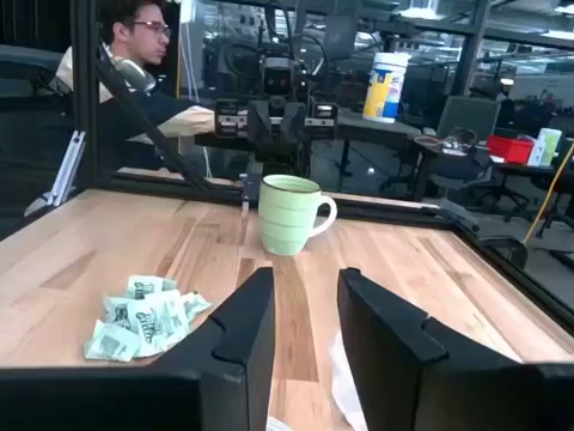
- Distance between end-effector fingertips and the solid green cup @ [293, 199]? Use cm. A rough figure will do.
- 43 cm
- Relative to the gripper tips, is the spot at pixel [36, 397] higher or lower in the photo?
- lower
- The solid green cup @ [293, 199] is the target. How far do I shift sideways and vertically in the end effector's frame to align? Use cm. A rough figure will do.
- 1 cm right / 11 cm down
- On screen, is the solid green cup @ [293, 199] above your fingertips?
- yes
